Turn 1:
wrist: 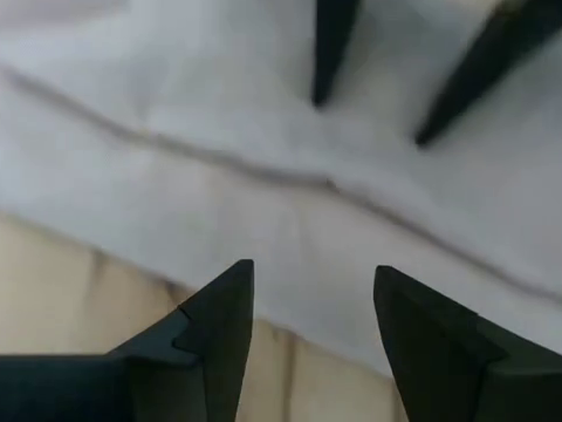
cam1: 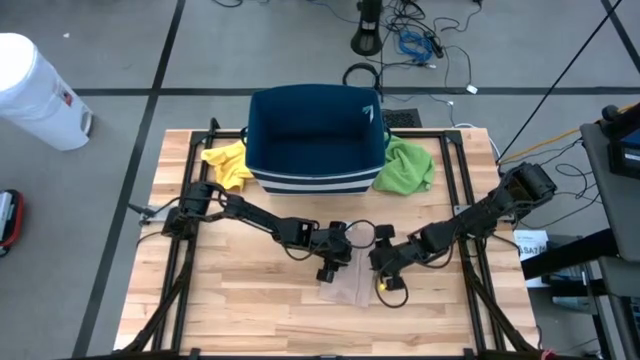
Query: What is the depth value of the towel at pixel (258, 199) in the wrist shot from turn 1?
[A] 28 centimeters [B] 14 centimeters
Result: [B] 14 centimeters
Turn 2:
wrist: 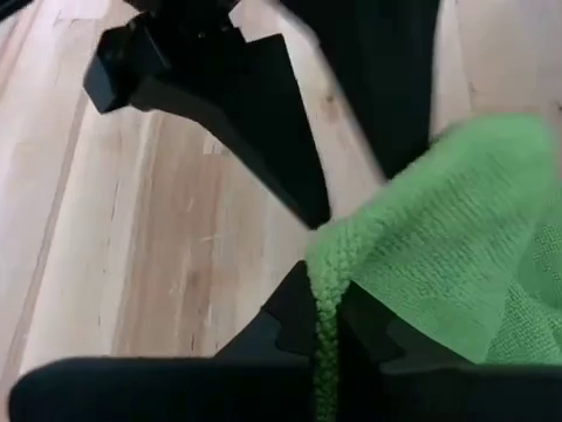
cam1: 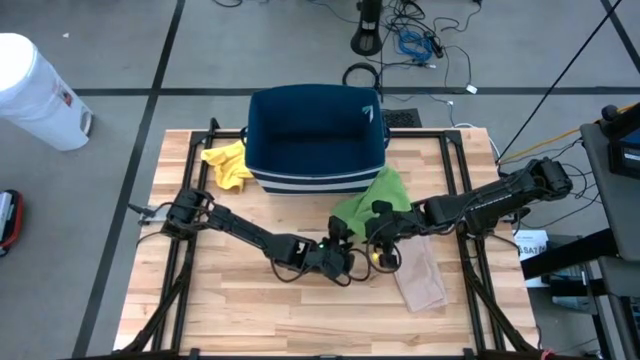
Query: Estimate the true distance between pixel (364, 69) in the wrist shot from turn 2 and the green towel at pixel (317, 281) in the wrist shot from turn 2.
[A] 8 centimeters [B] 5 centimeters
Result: [B] 5 centimeters
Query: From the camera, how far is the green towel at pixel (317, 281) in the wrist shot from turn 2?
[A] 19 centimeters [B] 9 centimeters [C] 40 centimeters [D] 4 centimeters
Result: [B] 9 centimeters
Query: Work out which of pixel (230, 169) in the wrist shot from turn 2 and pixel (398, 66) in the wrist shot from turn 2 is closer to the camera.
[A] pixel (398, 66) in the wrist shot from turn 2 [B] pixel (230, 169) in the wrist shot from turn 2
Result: [A] pixel (398, 66) in the wrist shot from turn 2
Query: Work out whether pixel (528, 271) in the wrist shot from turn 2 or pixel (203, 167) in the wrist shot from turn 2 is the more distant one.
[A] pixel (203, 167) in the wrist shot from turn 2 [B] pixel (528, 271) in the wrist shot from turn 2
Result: [A] pixel (203, 167) in the wrist shot from turn 2
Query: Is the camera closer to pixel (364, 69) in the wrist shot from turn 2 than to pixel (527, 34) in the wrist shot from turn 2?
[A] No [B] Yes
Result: [B] Yes
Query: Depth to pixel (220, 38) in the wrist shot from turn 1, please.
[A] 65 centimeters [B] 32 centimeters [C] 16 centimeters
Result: [C] 16 centimeters
